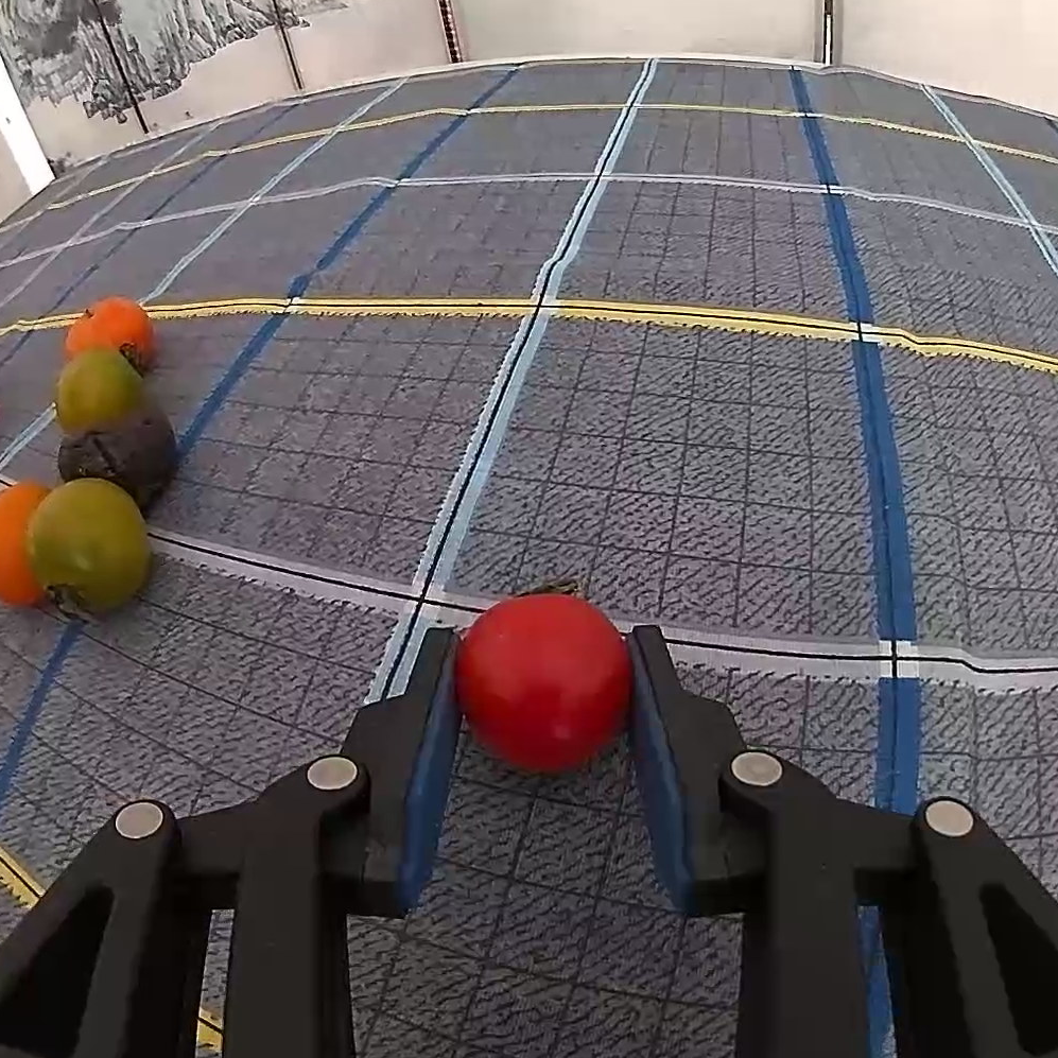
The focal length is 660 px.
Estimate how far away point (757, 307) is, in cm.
19.6
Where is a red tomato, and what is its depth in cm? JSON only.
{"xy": [544, 679], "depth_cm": 10.1}
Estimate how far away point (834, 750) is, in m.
0.109
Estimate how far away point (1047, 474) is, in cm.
13.8
